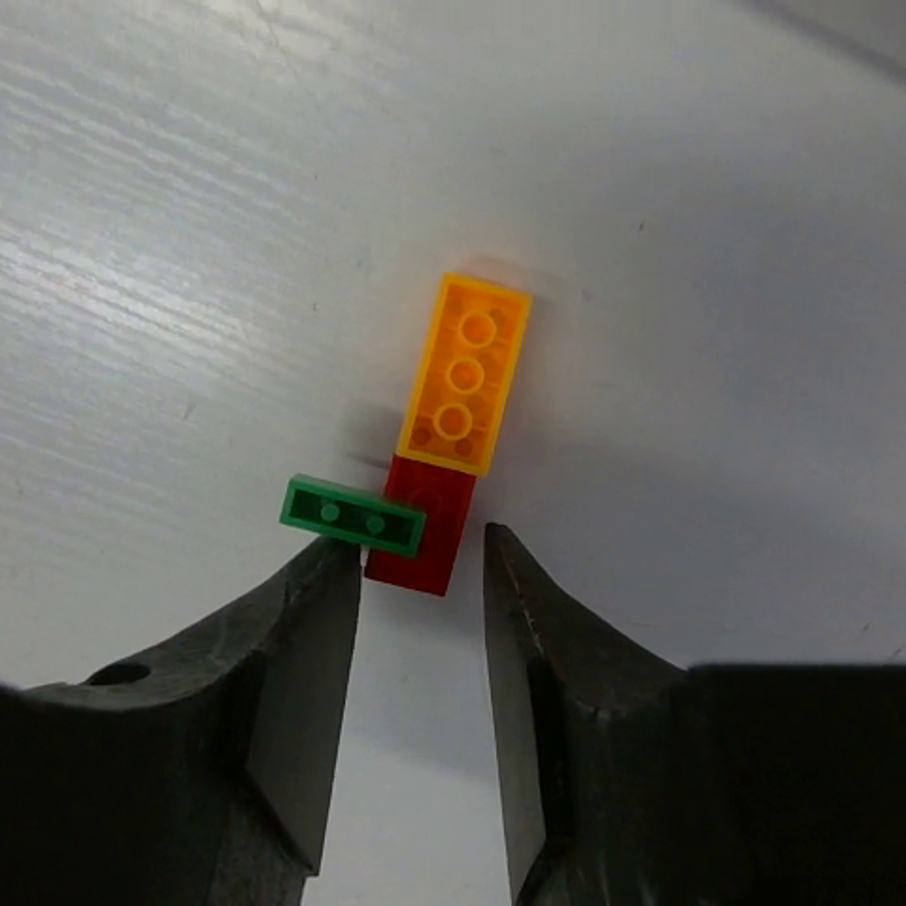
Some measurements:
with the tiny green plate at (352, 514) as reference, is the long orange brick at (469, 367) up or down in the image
up

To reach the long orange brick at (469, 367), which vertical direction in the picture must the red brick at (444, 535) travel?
up

